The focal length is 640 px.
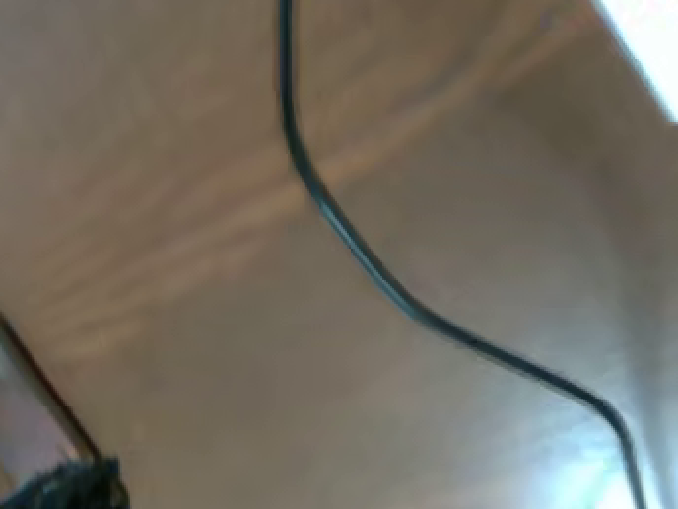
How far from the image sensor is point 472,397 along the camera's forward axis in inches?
12.62

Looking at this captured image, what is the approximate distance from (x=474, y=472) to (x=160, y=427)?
0.20m

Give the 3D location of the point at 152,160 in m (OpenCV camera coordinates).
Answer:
(-0.109, -0.056, 0.394)

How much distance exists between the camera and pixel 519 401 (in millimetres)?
309

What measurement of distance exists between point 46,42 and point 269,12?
0.17 m

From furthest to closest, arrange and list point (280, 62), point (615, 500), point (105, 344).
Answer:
point (105, 344) > point (280, 62) > point (615, 500)

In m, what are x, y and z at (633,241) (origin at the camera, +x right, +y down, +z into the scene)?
(0.133, -0.006, 0.275)

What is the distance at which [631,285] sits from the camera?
278mm

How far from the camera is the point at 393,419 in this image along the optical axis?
34.3cm

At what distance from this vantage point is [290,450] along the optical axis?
376 millimetres

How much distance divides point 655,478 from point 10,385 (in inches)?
16.35

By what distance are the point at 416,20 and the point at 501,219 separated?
105 millimetres

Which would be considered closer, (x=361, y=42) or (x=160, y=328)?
(x=361, y=42)

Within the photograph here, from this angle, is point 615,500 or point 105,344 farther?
point 105,344

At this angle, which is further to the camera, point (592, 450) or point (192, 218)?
point (192, 218)

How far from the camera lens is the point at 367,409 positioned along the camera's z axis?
0.35 m

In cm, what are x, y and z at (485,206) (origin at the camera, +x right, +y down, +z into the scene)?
(7.2, -2.3, 30.4)

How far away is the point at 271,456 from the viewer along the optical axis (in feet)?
1.26

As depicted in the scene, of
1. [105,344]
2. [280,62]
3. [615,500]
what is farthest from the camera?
[105,344]

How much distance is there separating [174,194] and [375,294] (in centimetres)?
13.9

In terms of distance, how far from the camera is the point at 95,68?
1.330 ft

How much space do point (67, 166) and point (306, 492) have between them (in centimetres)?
25.2

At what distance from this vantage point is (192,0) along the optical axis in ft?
1.20
